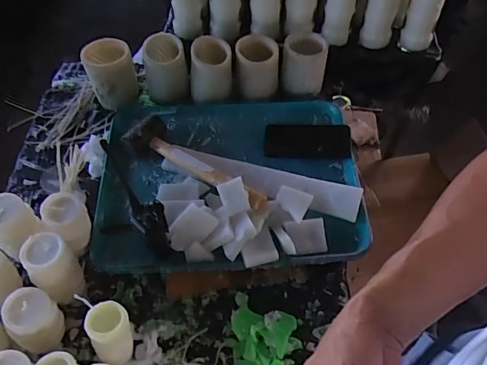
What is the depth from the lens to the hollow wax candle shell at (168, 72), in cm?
89.6
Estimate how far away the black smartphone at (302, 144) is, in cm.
83.3
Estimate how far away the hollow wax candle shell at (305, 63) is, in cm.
90.2
